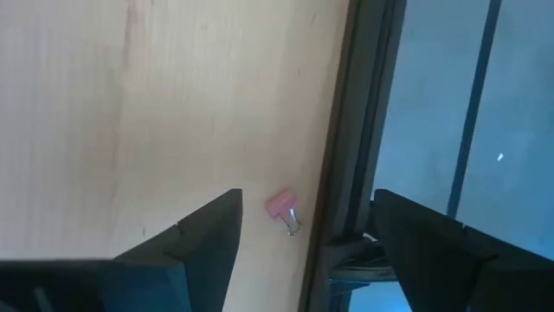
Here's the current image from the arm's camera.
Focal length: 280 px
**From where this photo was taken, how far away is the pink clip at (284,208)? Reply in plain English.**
The picture puts the pink clip at (284,208) at a depth of 14.8 centimetres.

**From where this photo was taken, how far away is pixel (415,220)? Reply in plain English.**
The picture puts pixel (415,220) at a depth of 7.4 centimetres.

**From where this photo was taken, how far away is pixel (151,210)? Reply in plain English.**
The picture puts pixel (151,210) at a depth of 12.6 centimetres.

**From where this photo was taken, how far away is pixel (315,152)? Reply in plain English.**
The picture puts pixel (315,152) at a depth of 14.8 centimetres.

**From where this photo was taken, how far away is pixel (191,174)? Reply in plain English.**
The picture puts pixel (191,174) at a depth of 13.0 centimetres.

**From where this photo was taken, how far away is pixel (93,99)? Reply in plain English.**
The picture puts pixel (93,99) at a depth of 11.2 centimetres.

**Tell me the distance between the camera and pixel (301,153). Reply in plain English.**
Pixel (301,153) has a depth from the camera of 14.6 centimetres.

